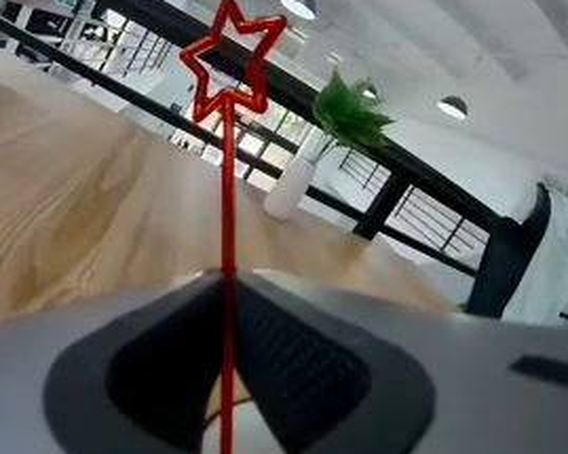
Query: How far back from the lens is the potted plant at (336, 125)? A rough figure will do.
Result: about 0.5 metres
Query: How far back from the lens is the point at (349, 110)? A rough figure will do.
Result: about 0.5 metres
Query: How far back from the lens is the point at (419, 32)? A rough figure will do.
Result: about 4.9 metres
Query: How far back from the lens is the point at (144, 1)? A rough figure will do.
Result: about 0.5 metres
Query: How far back from the lens is the point at (501, 83)? A rough figure will do.
Result: about 4.9 metres
Query: How far back from the lens is the point at (509, 117)? A rough figure will do.
Result: about 4.8 metres
Query: Tell me the distance between the point at (343, 47) and the potted plant at (336, 125). A rough figure will do.
Result: about 6.9 metres
